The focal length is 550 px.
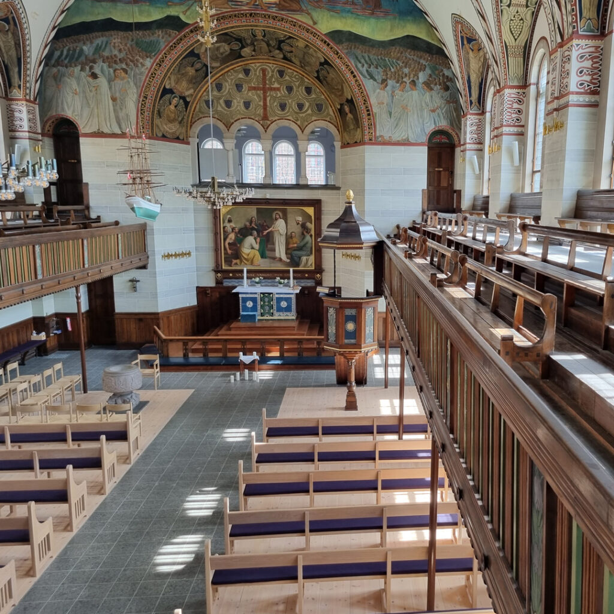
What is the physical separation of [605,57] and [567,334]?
26.1 ft

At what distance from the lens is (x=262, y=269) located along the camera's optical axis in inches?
797

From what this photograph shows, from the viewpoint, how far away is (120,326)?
731 inches

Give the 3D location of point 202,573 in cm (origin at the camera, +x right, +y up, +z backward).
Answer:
(-128, -328, -674)

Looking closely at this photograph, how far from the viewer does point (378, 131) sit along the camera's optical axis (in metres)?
17.8

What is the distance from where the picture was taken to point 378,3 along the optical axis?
16.4 m

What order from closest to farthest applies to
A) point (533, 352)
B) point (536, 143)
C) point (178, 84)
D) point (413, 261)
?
1. point (533, 352)
2. point (413, 261)
3. point (536, 143)
4. point (178, 84)

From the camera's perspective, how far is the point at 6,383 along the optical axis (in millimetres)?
12852

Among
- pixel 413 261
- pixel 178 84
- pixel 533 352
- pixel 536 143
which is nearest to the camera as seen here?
pixel 533 352

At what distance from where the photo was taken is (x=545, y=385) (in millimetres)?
2844

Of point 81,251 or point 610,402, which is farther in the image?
point 81,251

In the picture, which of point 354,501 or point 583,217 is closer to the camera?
point 354,501

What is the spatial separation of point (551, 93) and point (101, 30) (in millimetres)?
13306

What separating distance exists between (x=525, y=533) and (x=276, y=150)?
65.5ft

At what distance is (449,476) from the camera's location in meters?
3.75

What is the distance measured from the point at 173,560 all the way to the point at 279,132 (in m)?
16.9

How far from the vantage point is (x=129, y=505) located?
8445 mm

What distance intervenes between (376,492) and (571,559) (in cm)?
639

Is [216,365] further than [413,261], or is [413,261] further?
[216,365]

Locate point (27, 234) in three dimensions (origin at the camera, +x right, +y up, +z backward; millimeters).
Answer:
(-6206, 1616, -12141)

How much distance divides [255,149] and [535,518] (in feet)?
66.8

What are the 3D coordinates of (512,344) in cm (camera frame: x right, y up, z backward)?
(110, -20, -292)

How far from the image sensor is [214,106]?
64.3 ft
